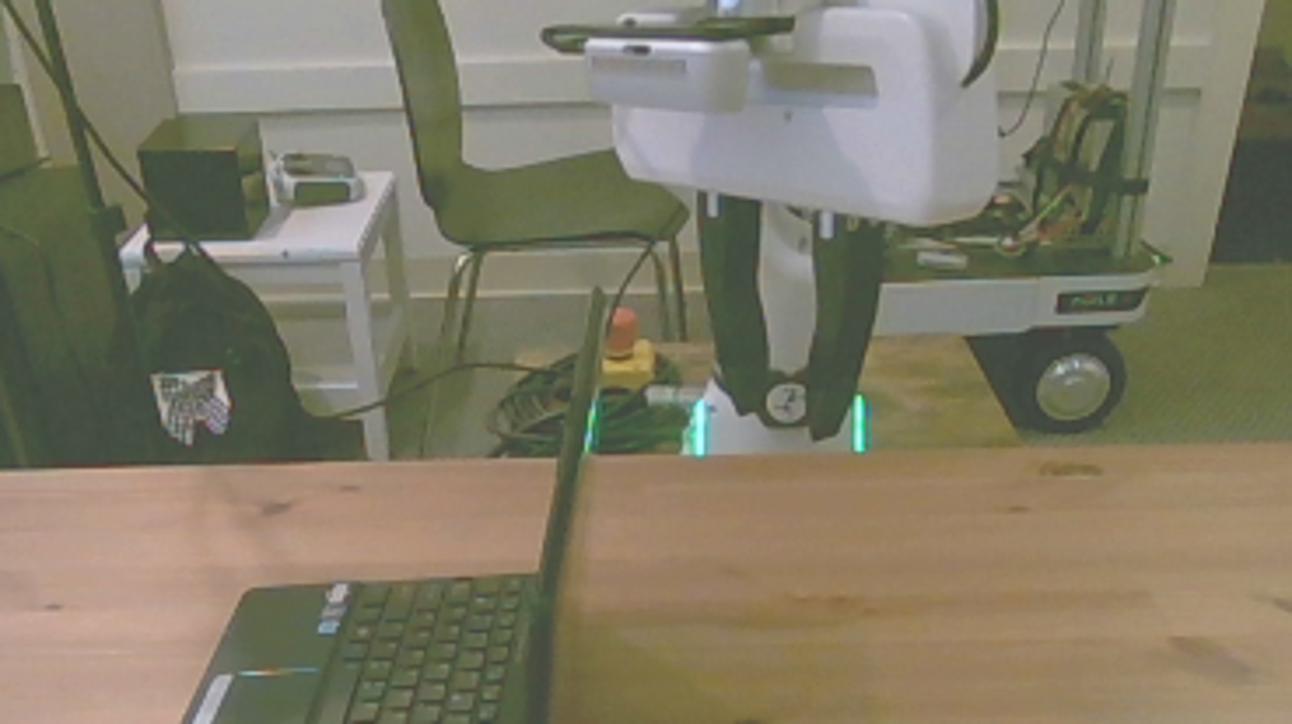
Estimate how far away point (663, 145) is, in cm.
59.9
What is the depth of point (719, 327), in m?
0.612
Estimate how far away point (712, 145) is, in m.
0.570
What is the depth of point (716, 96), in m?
0.560
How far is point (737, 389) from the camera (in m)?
0.623
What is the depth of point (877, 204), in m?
0.500
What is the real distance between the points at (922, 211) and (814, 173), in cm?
5.5
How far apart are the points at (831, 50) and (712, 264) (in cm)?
12.4
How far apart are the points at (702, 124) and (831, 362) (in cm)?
11.5
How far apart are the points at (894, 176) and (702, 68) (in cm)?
12.1
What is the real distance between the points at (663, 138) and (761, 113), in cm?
6.9
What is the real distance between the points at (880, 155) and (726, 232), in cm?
11.1
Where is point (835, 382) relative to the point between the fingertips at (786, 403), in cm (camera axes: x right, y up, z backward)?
1.4, 0.4, 4.1
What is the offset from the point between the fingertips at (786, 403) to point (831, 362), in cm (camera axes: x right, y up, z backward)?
1.1, 1.2, 4.8
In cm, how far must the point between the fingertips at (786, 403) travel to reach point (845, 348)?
5.3
